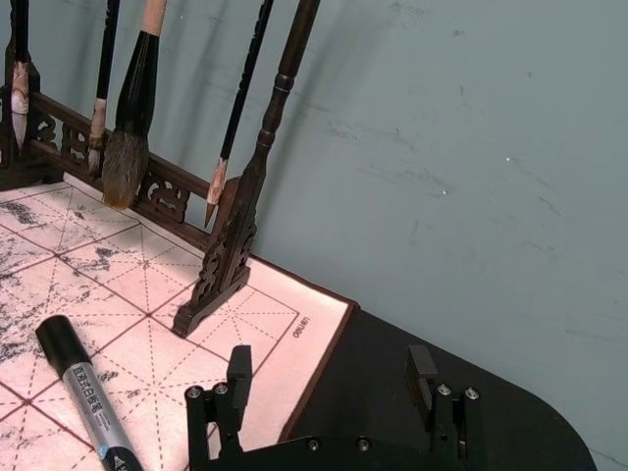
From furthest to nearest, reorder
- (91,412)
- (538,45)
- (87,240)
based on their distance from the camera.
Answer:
1. (87,240)
2. (538,45)
3. (91,412)

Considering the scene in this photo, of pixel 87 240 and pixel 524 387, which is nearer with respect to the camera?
pixel 87 240

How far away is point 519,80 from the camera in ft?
1.098

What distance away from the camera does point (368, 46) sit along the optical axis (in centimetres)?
35.9

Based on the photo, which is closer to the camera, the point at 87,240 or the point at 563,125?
the point at 563,125

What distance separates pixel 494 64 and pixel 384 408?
0.310m

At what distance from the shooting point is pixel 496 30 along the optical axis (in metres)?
0.329

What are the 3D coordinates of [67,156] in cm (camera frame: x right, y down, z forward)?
(-23.1, -7.5, 36.2)

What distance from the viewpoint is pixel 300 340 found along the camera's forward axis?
356 millimetres

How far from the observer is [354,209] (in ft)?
1.351

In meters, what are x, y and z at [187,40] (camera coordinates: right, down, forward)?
(-0.130, -0.205, 0.403)

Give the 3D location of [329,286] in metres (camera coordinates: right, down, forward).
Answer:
(0.020, 0.058, 0.447)

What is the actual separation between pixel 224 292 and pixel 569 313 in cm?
34.0

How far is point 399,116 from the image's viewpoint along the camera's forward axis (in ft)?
1.217

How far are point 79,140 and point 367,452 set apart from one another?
0.372 m

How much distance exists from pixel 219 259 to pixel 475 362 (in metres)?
0.305

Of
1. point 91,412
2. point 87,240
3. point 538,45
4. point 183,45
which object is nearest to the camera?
point 91,412

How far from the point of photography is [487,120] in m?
0.351

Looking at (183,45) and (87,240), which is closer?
(87,240)

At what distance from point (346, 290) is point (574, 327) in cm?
23.4

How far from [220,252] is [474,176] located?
0.247 m

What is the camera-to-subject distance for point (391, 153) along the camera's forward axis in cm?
38.4

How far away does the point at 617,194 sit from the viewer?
0.340 metres
